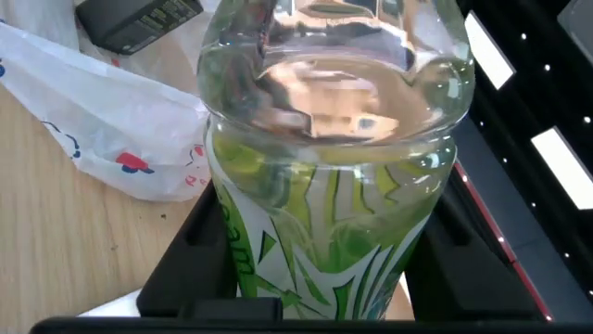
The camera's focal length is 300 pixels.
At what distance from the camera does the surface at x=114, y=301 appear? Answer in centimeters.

Looks like 17.6 cm.

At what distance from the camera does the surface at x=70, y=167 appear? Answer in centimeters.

Looks like 18.8 cm.

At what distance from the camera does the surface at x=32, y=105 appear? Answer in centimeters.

Looks like 15.3 cm.

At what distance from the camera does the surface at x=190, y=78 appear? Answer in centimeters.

Looks like 41.0 cm.

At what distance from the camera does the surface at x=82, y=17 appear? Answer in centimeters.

Looks like 26.9 cm.

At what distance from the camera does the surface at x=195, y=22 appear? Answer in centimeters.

Looks like 40.0 cm.

